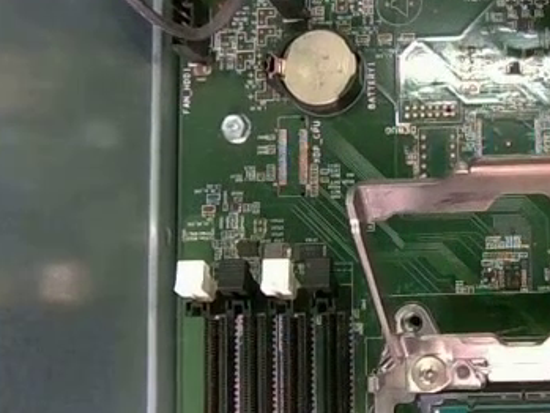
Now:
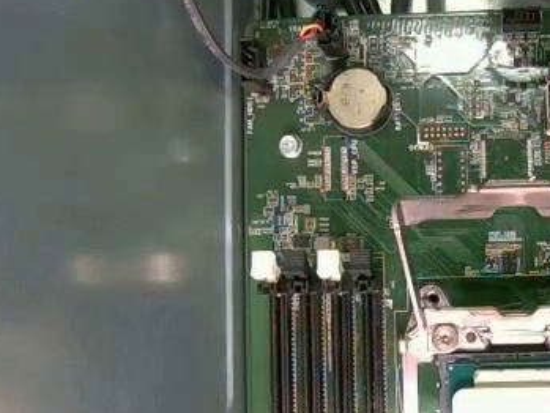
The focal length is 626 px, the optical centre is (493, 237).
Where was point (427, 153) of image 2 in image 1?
[409, 137]
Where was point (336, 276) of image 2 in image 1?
[287, 293]
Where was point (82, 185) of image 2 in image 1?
out of view
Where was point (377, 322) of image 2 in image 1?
[342, 352]
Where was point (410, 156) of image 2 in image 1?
[387, 142]
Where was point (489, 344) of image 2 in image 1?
[486, 381]
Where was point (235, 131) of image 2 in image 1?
[166, 110]
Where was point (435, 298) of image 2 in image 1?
[418, 321]
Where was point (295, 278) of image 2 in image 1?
[233, 295]
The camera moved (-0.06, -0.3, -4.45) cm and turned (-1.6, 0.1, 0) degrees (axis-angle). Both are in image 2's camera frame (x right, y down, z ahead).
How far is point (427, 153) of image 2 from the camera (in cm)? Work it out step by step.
In image 1: (409, 137)
Lens distortion: small
Without the rotation = (409, 137) rotated by (1.6, -0.1, 0) degrees = (407, 119)
Shift in y = 119 − 153 = -34 px
Pixels from centre = 119 − 237 = -118 px
Depth = (focal length × move down − pixels from centre × move ahead) / shift = (626 × (-0.3) − (-118) × (-4.45)) / (-34) = (-187.8 − 525.1) / (-34) = -712.9 / (-34) = 21.0 cm
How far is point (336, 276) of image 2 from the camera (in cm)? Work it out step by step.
In image 1: (287, 293)
Lens distortion: small
Without the rotation = (287, 293) rotated by (1.6, -0.1, 0) degrees = (286, 275)
Shift in x = 286 − 336 = -50 px
Pixels from centre = 286 − 493 = -207 px
Depth = (focal length × move right − pixels from centre × move ahead) / shift = (626 × (-0.06) − (-207) × (-4.45)) / (-50) = (-37.56 − 921.15) / (-50) = -958.71 / (-50) = 19.2 cm
